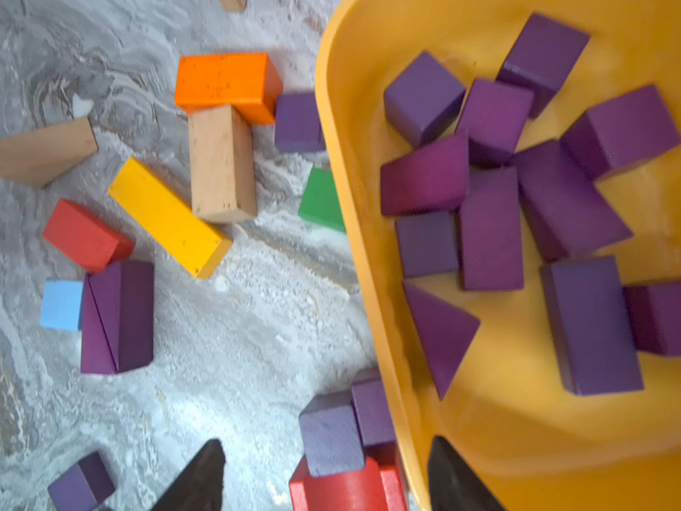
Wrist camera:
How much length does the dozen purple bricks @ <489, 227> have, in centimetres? 5.8 centimetres, roughly.
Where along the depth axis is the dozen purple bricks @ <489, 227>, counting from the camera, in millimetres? Depth: 172 millimetres.
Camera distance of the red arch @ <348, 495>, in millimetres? That's 179 millimetres.
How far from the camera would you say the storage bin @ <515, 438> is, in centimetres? The depth is 17.6 centimetres.
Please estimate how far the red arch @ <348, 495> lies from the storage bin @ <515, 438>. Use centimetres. ~9.2 centimetres
